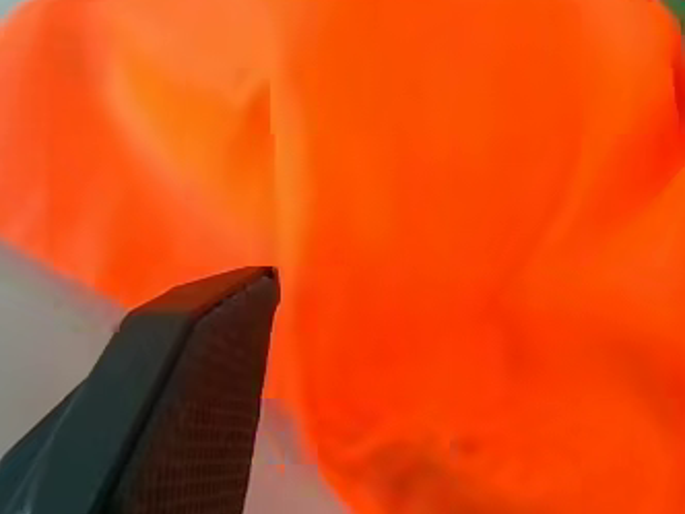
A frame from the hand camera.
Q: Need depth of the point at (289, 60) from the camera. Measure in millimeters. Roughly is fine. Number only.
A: 118
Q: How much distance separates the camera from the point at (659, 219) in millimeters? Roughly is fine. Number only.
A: 102
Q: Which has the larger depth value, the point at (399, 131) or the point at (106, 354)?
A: point at (399, 131)
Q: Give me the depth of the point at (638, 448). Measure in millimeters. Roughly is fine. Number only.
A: 90
